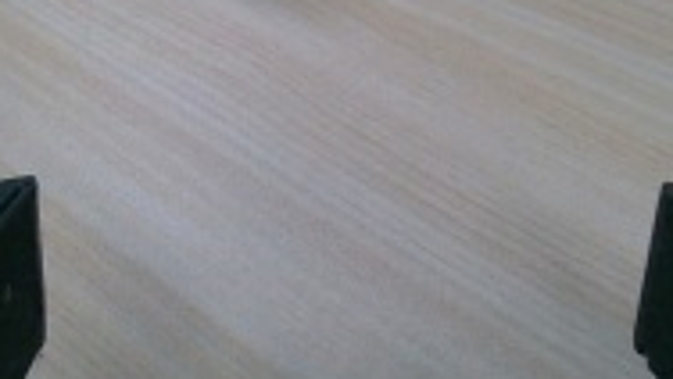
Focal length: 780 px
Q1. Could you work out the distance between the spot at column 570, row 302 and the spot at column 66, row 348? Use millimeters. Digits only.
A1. 87

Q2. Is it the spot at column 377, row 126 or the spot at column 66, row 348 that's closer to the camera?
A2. spot at column 66, row 348

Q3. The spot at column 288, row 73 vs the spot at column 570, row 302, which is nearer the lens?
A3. spot at column 570, row 302

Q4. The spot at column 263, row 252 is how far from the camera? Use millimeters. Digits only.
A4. 142

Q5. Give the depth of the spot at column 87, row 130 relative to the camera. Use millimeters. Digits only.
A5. 155

